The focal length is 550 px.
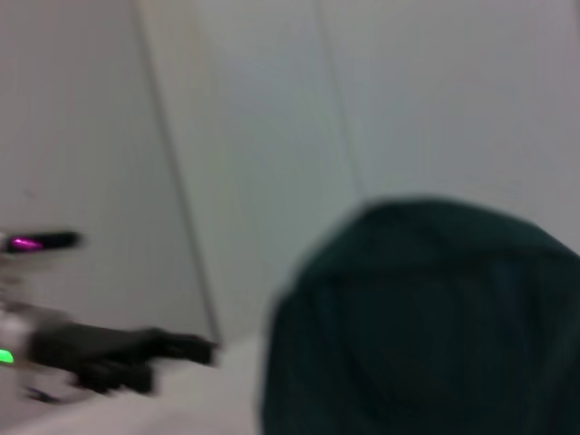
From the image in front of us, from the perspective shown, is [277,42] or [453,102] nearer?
[453,102]

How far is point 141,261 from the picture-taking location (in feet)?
5.000

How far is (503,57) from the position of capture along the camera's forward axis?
0.600 metres

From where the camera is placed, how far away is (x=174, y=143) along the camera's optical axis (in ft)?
5.136

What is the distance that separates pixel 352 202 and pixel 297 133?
0.573ft

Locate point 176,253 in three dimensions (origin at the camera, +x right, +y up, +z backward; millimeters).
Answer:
(-340, -94, -1559)

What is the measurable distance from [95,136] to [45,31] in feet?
0.984

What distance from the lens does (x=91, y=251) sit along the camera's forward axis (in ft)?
4.851

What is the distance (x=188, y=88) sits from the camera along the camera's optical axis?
1363 mm

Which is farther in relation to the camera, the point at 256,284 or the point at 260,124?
the point at 256,284

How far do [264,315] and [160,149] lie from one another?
59.1 cm

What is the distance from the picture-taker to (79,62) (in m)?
1.492

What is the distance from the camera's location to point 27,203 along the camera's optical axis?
142.7 centimetres

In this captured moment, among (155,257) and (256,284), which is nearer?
(256,284)

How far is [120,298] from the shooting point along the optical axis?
4.922 feet

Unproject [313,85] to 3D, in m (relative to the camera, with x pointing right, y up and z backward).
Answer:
(0.028, 0.220, -0.898)

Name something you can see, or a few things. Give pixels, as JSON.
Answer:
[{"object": "bag", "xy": [426, 327]}]

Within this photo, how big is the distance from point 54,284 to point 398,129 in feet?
3.514
